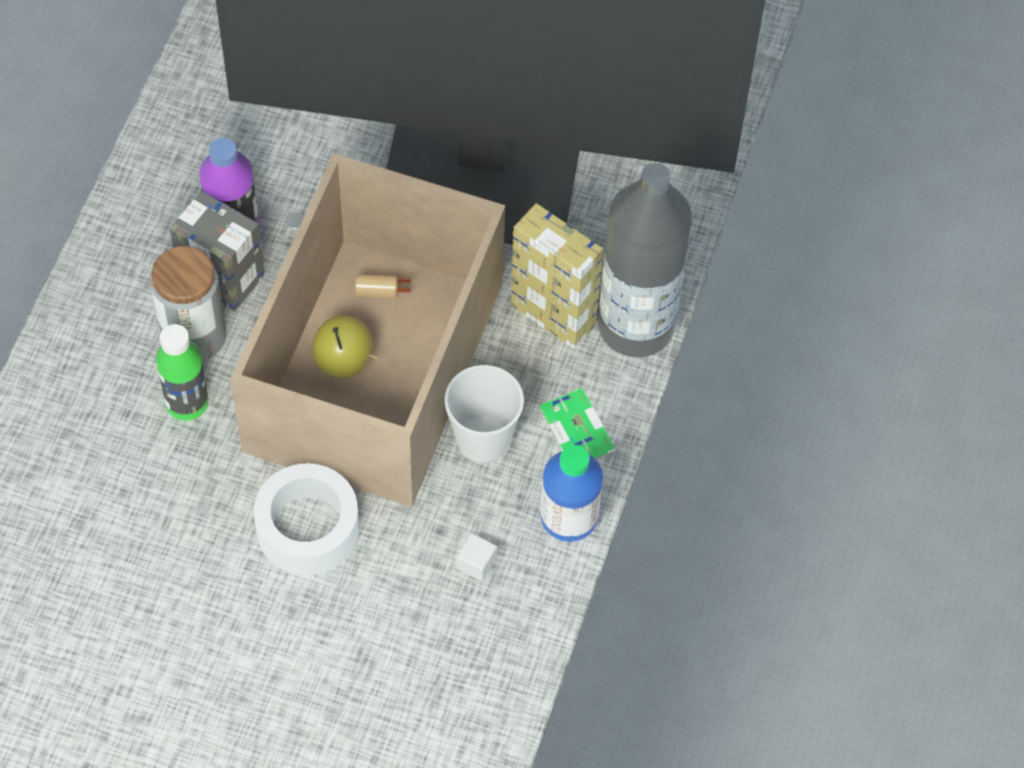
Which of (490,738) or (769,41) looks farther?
(769,41)

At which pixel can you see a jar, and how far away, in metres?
[189, 297], 2.702 metres

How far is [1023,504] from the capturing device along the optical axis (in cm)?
369.4

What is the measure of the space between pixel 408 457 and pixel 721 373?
1.23 metres

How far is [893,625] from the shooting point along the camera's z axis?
11.808 feet

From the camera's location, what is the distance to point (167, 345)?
8.755ft

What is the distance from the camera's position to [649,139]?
2.82 meters

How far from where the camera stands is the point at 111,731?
2.62m

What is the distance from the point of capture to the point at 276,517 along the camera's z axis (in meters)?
2.74

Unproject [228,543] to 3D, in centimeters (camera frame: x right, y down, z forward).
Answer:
(-30.7, 17.3, 272.3)

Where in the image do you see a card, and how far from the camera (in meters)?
(577, 423), 2.800 meters

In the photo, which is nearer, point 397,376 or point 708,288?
point 397,376

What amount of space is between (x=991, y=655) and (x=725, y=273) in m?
0.72

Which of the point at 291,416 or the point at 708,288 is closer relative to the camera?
the point at 291,416

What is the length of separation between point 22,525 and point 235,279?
1.179 ft

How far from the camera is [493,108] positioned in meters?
2.81

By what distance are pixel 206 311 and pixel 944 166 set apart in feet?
5.32

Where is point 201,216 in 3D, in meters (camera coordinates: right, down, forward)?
(-0.344, -0.186, 2.787)

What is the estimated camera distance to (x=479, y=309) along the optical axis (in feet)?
9.12
